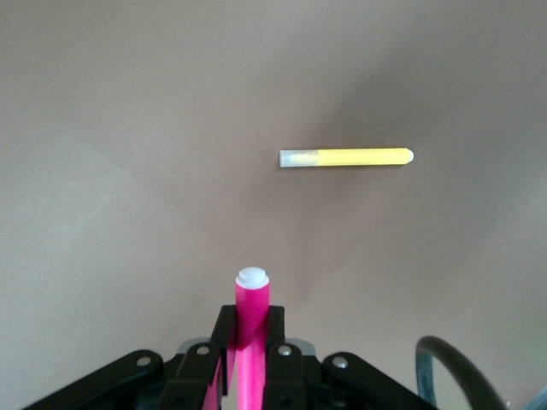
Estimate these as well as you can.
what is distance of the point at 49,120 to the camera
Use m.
0.277

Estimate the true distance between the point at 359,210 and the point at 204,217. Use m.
0.157

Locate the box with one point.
Not found.

